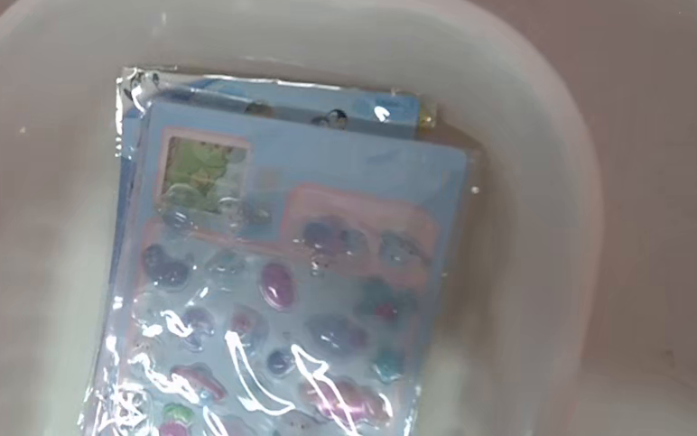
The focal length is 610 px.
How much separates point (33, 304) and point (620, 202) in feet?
0.644

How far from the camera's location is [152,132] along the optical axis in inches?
7.89

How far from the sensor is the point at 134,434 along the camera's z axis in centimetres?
20.2

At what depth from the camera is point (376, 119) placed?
0.667 ft

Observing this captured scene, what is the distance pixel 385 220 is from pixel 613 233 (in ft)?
0.214

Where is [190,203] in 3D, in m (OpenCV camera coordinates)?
(-0.054, -0.005, 0.198)

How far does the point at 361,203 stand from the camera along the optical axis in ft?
0.655

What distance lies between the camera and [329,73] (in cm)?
20.1

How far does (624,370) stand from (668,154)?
2.36 inches

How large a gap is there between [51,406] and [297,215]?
0.384ft

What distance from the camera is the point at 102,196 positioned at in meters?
0.213

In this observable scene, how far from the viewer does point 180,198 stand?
0.199 meters

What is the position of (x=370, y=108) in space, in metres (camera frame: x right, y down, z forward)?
(0.004, -0.032, 0.204)

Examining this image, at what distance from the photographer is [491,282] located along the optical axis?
20.8 cm

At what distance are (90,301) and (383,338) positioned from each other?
105 millimetres

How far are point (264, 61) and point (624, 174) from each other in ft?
0.365

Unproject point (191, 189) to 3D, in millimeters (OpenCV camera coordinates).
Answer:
(-53, -9, 199)

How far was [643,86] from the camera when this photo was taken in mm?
212
